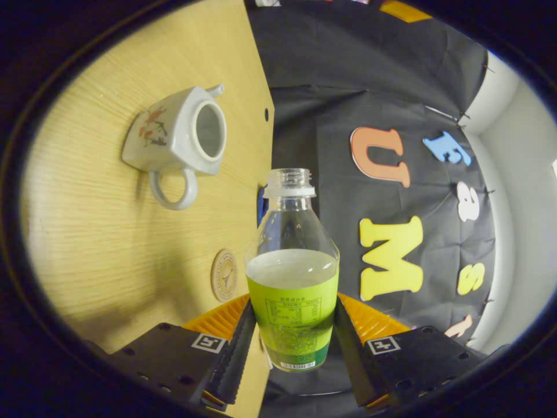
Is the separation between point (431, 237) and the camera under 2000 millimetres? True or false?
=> true
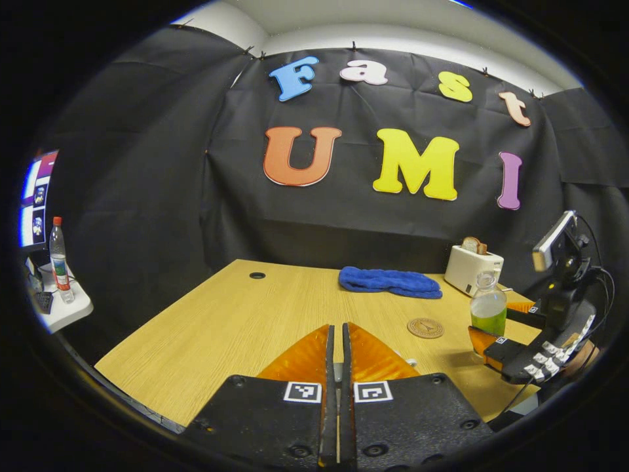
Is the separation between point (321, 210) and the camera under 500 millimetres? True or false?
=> false
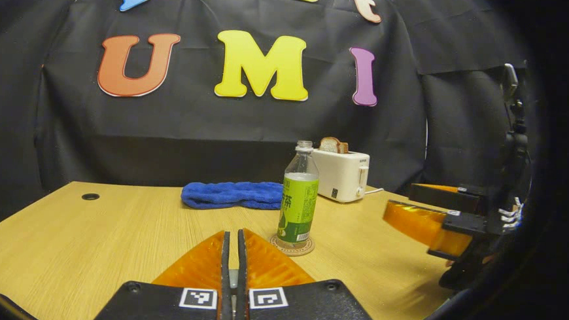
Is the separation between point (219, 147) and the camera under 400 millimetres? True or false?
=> false
